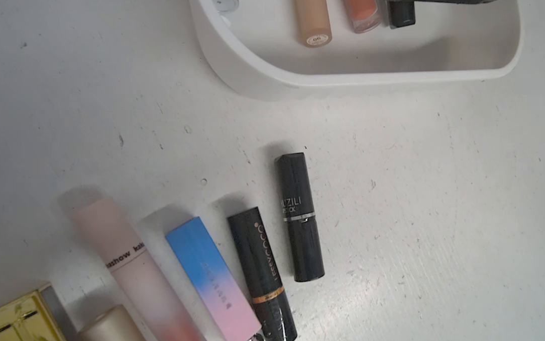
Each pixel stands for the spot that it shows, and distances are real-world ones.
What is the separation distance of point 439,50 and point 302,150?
6.78 inches

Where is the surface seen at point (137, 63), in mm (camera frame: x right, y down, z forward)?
(-75, -57, 208)

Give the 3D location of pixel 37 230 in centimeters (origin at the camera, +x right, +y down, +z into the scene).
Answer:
(-11.4, 2.8, 18.5)

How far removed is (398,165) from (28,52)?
9.64 inches

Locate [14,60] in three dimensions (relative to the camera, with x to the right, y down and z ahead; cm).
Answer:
(-12.6, -5.1, 19.0)

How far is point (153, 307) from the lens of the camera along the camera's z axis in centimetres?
18.3

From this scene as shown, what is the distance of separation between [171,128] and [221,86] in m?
0.041

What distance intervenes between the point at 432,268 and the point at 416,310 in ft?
0.119

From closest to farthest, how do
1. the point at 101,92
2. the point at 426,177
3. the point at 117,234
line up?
the point at 117,234 < the point at 101,92 < the point at 426,177

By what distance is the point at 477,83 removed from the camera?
0.313 meters

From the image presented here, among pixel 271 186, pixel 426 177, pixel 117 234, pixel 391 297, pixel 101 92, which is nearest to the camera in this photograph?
pixel 117 234

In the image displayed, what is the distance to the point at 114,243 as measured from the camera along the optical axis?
179 millimetres

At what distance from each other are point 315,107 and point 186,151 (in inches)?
3.75

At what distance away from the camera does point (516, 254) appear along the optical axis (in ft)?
1.008

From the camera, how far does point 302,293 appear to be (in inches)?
8.95

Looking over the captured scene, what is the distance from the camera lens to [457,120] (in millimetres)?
297

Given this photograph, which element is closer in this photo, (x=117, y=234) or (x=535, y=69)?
(x=117, y=234)

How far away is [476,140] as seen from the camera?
0.996ft

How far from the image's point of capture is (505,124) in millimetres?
322

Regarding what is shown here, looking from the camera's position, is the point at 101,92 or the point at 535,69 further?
the point at 535,69

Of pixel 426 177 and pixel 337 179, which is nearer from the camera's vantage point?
pixel 337 179

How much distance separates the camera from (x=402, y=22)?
10.21 inches

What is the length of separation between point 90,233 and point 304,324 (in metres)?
0.137
